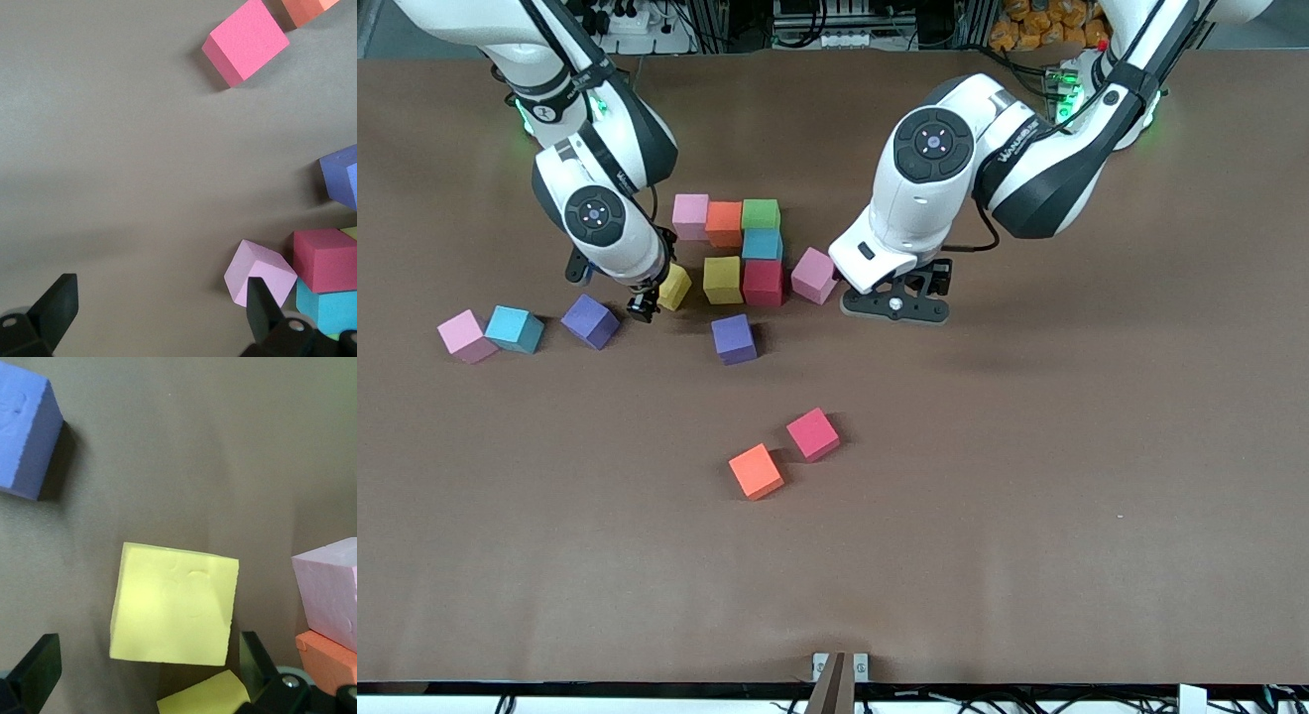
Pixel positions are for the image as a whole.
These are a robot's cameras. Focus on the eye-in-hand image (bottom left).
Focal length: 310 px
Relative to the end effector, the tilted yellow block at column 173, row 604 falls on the right.
